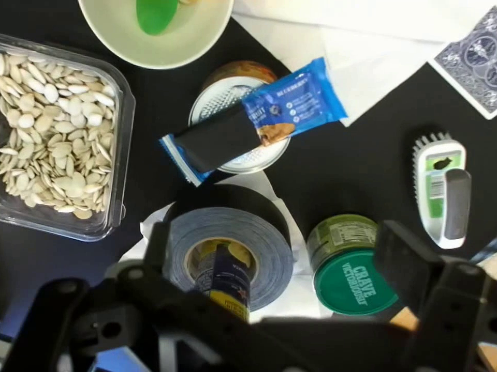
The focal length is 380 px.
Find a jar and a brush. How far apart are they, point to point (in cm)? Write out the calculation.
Jar: pixel (340, 235), depth ≈ 38.3 cm
Brush: pixel (436, 194), depth ≈ 35.4 cm
Offset in the image plane ≈ 8.9 cm
Depth offset = 38.3 − 35.4 = 2.9 cm
Distance = √(offset in the image plane² + depth offset²) = √(8.9² + 2.9²) = 9.4 cm
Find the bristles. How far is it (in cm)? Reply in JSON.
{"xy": [417, 165], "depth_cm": 35.1}
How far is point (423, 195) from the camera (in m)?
0.36
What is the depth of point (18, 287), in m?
0.53
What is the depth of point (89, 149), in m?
0.36
